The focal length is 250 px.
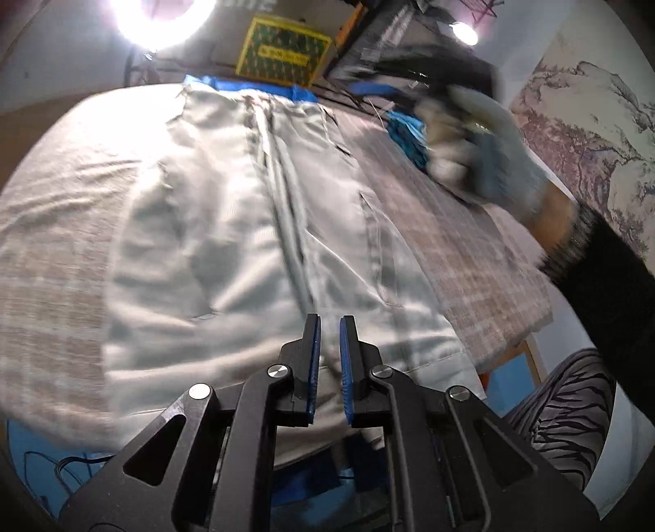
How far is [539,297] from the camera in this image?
495 mm

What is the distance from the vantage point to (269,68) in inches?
31.55

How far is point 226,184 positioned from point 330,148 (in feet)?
0.665

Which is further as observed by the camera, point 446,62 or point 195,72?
point 195,72

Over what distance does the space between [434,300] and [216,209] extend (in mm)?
241

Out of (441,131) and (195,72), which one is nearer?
(441,131)

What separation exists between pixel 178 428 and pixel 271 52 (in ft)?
3.750

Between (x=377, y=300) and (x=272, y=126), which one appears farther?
(x=272, y=126)

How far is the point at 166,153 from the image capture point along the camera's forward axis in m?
0.215

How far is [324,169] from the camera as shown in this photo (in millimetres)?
333

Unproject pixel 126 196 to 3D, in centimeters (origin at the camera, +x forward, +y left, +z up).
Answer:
(20.1, 22.2, 7.0)

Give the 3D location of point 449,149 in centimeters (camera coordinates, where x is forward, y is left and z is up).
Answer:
(18.5, -10.3, 9.6)

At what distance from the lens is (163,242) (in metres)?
0.165

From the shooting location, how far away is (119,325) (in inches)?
4.59

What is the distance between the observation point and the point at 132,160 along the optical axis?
0.231 m

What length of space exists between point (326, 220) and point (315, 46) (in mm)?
983

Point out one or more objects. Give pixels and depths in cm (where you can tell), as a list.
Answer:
- dark ribbed sleeve (606, 278)
- crumpled teal cloth (409, 139): 55.7 cm

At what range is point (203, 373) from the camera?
0.121 m
